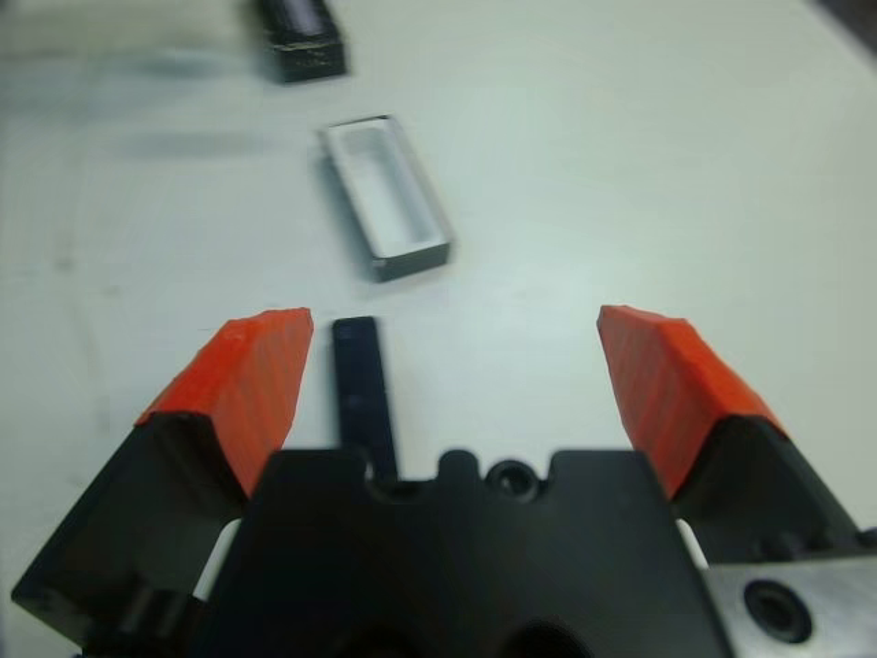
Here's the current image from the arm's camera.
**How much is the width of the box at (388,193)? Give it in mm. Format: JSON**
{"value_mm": 51}

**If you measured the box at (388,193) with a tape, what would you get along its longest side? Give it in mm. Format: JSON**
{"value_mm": 107}

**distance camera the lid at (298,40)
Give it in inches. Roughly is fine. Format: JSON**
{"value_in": 11}

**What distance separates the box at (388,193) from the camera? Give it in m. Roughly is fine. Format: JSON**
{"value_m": 0.26}

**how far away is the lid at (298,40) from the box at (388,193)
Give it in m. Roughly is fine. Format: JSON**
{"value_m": 0.12}

